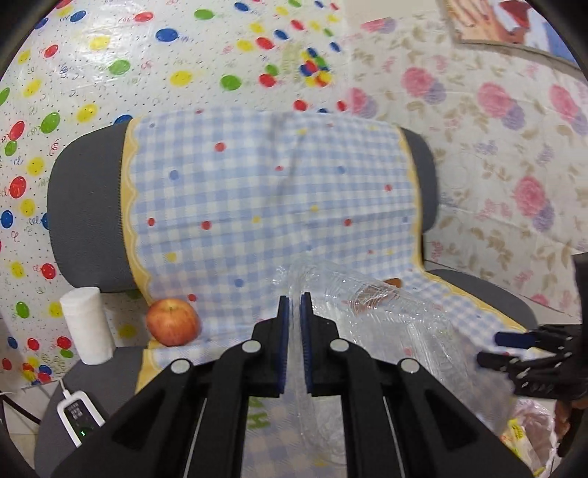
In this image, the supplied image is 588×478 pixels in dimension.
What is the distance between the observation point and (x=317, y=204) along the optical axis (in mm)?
374

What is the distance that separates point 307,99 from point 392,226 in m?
0.447

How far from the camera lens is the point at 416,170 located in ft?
1.492

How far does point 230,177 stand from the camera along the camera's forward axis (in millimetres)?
300

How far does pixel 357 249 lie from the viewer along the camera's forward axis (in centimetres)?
43.2

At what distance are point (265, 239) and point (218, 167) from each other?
127mm

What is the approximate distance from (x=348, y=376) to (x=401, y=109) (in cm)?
77.2

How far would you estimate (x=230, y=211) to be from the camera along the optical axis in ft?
1.001

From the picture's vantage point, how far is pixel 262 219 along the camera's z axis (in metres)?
0.325

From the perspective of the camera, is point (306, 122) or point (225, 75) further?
point (225, 75)

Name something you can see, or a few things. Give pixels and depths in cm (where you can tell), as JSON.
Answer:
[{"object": "grey office chair", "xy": [88, 205]}, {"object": "red apple", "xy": [172, 322], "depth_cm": 27.2}, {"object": "crumpled clear plastic food container", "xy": [371, 324]}, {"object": "blue-and-white checked cloth", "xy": [265, 205], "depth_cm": 32.3}]

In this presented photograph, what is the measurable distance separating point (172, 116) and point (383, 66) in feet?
2.295

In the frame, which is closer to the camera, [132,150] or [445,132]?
[132,150]

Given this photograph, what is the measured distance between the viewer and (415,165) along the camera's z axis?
1.491 ft

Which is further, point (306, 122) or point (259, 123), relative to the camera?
point (306, 122)

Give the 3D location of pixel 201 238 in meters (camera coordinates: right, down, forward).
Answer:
(-0.128, -0.014, 0.300)

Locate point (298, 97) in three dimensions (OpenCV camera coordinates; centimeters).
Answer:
(1.5, -43.2, 54.7)

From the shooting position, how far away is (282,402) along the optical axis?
0.646 ft
